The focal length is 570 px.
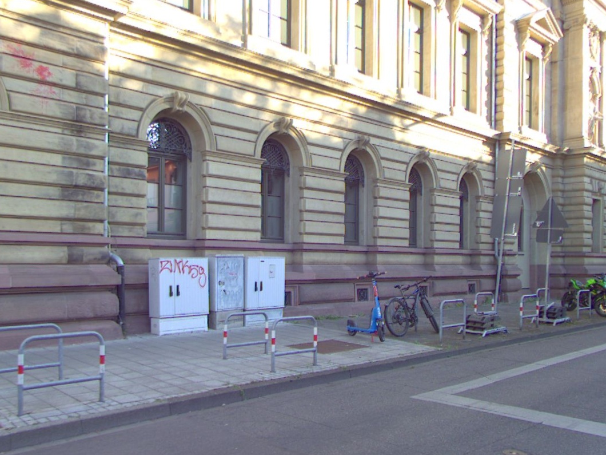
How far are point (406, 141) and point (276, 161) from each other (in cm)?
498

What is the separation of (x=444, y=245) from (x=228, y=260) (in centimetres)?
941

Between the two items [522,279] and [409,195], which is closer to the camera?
[409,195]

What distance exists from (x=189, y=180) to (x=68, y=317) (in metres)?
4.18

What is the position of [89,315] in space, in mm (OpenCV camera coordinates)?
(-3630, 1433, 9243)

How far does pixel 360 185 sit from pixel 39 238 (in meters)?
9.79

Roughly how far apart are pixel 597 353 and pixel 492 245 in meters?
11.4

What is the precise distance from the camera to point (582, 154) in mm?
24194

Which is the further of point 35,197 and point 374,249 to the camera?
point 374,249

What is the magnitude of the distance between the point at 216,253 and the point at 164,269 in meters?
1.23

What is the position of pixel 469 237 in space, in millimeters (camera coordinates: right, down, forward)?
(5756, 357, 20768)

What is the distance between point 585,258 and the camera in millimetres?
23896

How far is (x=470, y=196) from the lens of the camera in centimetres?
2077

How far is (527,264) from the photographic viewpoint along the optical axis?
23860 millimetres

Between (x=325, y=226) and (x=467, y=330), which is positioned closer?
(x=467, y=330)

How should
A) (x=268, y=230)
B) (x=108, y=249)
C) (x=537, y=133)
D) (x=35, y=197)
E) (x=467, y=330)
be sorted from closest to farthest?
(x=35, y=197)
(x=108, y=249)
(x=467, y=330)
(x=268, y=230)
(x=537, y=133)

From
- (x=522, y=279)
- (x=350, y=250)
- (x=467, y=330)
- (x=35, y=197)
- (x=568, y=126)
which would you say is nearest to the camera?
(x=35, y=197)

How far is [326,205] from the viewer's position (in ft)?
47.5

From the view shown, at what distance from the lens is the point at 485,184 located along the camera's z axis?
20.7m

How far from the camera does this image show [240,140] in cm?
1248

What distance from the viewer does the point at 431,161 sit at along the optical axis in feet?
59.7

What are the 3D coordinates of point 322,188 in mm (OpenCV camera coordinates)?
(468, -948, 14500)

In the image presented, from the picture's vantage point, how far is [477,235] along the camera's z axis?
67.8ft
